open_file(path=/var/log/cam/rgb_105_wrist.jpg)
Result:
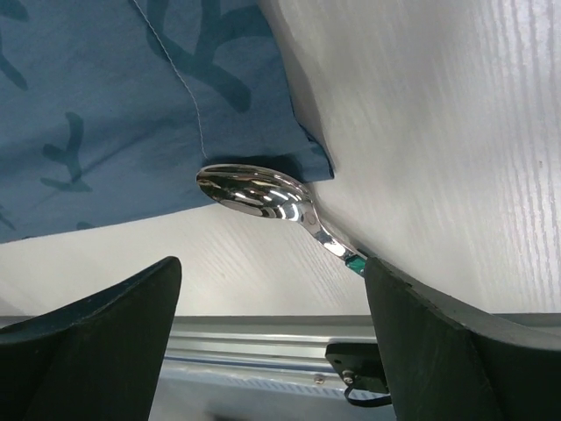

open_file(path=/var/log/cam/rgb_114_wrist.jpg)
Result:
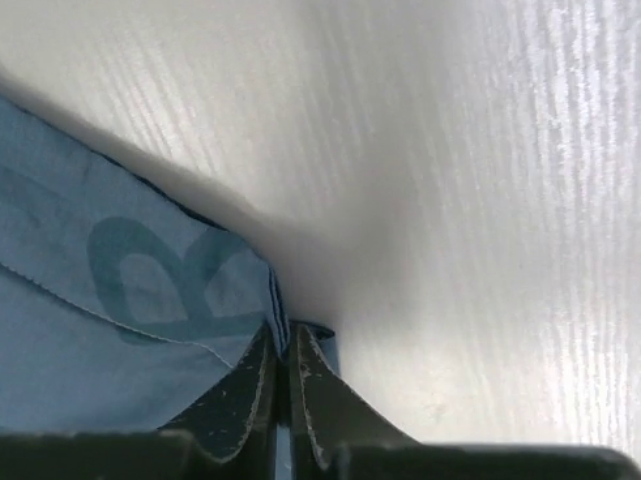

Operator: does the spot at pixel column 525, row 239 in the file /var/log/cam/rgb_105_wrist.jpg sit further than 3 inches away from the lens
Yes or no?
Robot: yes
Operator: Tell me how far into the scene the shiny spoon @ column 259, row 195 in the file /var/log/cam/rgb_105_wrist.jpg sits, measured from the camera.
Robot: 6.7 inches
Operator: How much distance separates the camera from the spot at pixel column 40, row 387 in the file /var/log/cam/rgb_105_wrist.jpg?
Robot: 2.4 inches
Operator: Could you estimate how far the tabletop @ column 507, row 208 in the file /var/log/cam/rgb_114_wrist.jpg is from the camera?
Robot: 4.5 inches
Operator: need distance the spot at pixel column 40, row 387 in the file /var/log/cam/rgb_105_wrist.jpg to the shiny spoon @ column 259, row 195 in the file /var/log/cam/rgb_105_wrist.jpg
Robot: 4.8 inches
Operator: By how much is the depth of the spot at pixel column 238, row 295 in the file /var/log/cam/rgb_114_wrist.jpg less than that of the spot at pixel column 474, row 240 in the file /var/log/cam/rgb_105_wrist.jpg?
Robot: 1.2 inches
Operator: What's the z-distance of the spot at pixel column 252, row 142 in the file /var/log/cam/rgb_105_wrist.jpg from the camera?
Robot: 6.3 inches
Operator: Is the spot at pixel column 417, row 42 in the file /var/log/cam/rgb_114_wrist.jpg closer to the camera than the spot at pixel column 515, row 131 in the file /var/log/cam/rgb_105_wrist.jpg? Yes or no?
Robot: yes
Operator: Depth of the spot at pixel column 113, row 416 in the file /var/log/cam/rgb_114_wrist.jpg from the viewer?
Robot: 6.7 inches
